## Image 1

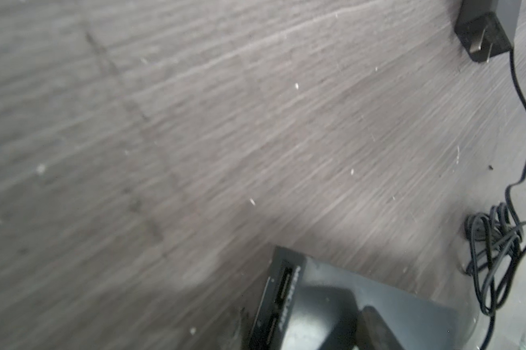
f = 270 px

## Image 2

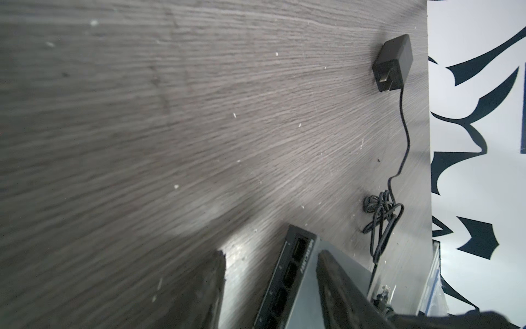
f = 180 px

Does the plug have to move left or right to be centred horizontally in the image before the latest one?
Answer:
left
